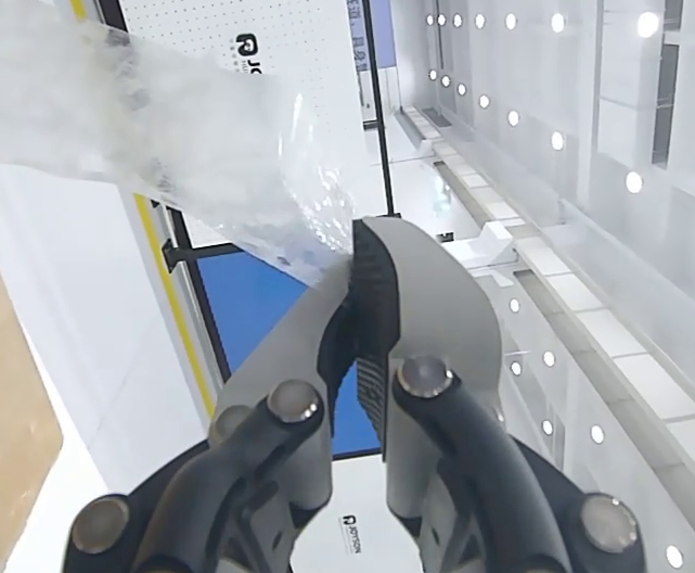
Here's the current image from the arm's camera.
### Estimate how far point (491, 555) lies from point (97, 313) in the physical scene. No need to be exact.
Estimated: 205 centimetres.

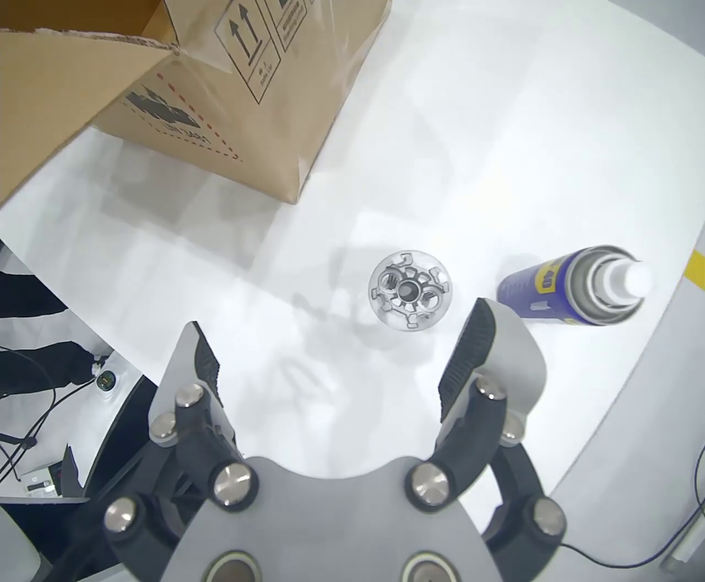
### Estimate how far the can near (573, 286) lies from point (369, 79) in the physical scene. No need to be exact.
Estimated: 27 centimetres.

